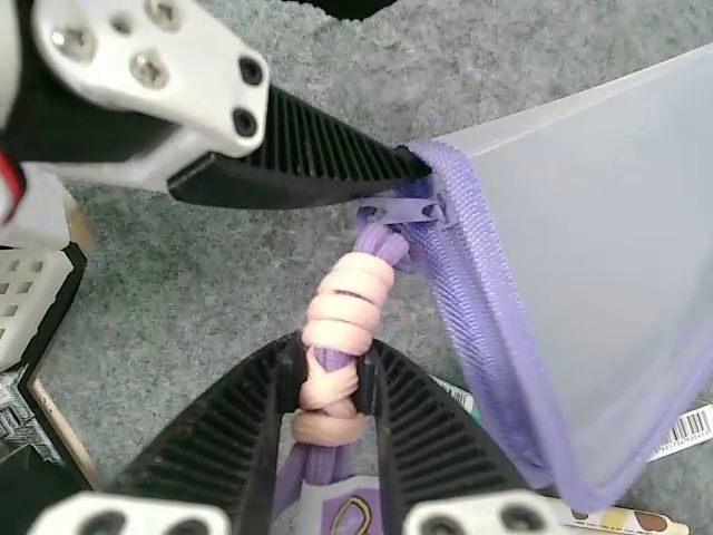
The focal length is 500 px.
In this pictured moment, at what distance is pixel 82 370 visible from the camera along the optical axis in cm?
22.1

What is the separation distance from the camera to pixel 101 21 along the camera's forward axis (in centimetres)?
6.8

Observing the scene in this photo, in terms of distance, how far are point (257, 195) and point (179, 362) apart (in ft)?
0.484

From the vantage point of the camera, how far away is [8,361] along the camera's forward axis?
0.665 feet

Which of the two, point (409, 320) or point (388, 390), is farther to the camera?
point (409, 320)

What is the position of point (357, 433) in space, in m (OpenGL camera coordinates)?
(-0.003, -0.040, -0.122)

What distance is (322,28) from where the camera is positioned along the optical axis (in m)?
0.250

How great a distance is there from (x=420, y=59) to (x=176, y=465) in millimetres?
226

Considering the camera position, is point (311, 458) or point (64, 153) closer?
point (64, 153)

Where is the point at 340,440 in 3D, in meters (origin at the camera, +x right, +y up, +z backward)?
(-0.007, -0.041, -0.119)

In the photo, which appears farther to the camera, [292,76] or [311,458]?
[292,76]

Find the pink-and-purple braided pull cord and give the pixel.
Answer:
(340, 307)

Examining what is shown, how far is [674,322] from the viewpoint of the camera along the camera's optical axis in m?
0.239

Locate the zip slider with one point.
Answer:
(396, 211)

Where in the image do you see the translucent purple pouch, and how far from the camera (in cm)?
(602, 258), 23.1 cm

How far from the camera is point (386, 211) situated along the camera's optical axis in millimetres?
137

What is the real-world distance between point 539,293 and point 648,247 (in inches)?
2.30

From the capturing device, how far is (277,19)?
0.814 feet

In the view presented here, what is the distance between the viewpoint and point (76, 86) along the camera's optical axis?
0.218 feet
